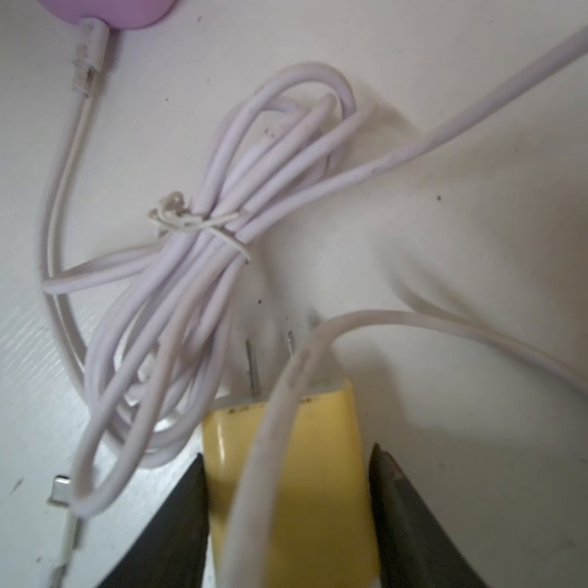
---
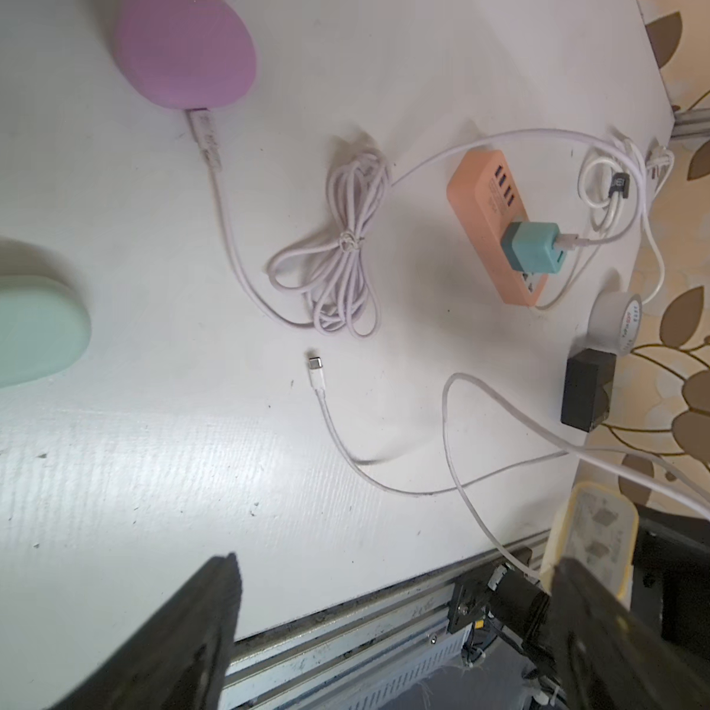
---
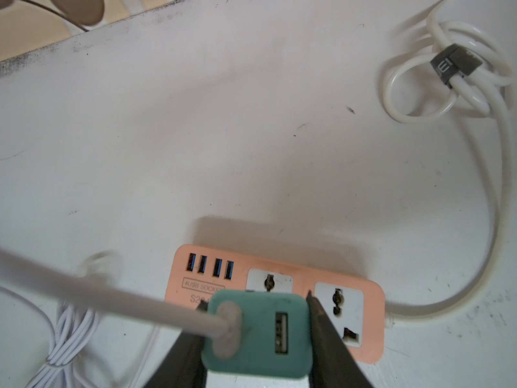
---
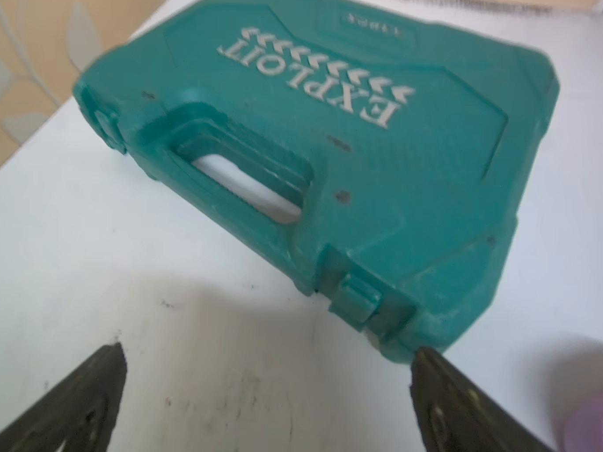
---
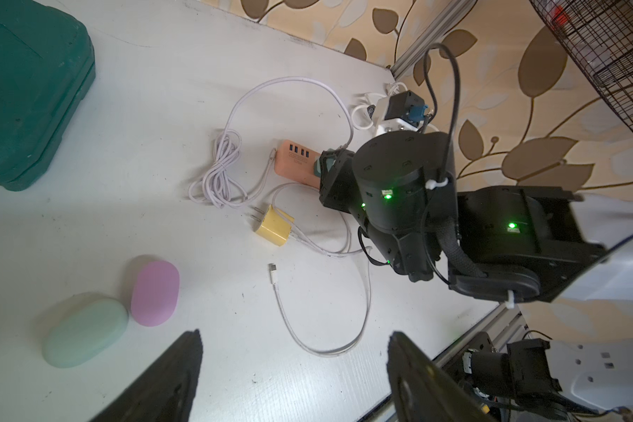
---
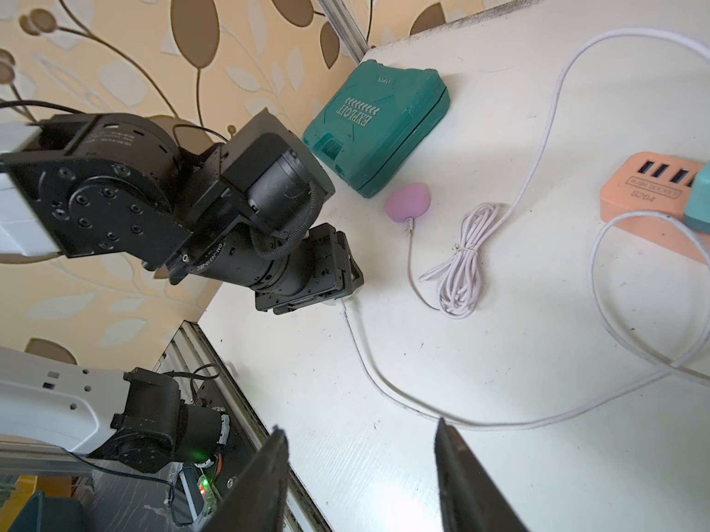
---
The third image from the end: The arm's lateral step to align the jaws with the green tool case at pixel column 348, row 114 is 4.2 cm to the right.
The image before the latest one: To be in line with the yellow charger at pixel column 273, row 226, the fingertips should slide 2.8 cm to the left.
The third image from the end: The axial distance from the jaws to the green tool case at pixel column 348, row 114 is 9.1 cm.
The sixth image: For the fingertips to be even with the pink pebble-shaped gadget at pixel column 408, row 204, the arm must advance 35.2 cm.
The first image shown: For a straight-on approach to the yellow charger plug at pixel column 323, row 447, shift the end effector 0.8 cm to the right and 1.8 cm up.
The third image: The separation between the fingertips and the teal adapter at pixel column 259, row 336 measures 2.1 cm.
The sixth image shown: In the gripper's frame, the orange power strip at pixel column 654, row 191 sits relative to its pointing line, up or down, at 3.5 cm up.
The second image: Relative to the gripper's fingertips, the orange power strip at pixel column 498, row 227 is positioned 9.2 cm to the right, 2.3 cm up and 29.9 cm forward.
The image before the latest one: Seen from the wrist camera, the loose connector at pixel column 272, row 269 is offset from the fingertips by 2.9 cm to the left.
